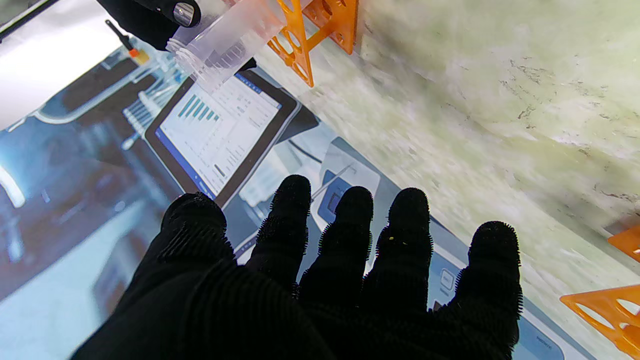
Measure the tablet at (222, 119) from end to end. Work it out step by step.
Actual span ~ 38.3 cm
Edge pixels: (177, 181), (257, 74)
Span in the image = sqrt((257 - 177)**2 + (181 - 74)**2) = 134 px
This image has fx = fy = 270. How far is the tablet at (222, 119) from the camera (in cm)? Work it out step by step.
Depth = focal length * actual span / span in the image = 270 * 38.3 / 134 = 77.2 cm
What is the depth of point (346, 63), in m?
0.285
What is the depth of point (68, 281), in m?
0.666
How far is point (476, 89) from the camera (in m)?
0.170
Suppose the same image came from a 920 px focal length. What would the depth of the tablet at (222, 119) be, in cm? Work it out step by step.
Depth = focal length * actual span / span in the image = 920 * 38.3 / 134 = 263.0 cm
